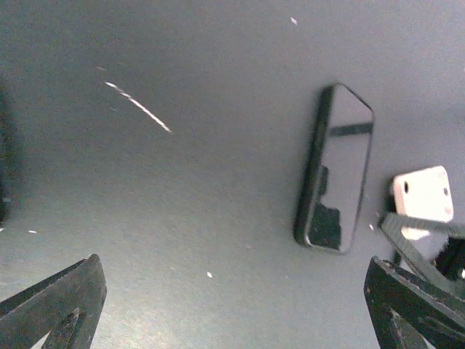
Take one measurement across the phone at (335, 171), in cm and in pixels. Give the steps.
Actual size ≈ 14.7 cm
Edge pixels: (320, 248), (352, 91)
Size in the image = √((352 − 320)² + (248 − 91)²) = 160 px
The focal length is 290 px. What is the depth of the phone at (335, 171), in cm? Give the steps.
Depth = focal length × actual size ÷ size in the image = 290 × 14.7 ÷ 160 = 26.6 cm
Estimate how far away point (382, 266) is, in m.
0.085
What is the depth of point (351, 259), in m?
0.292
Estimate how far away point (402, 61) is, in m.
0.344
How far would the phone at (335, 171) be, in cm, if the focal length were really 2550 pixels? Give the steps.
Depth = focal length × actual size ÷ size in the image = 2550 × 14.7 ÷ 160 = 234.3 cm
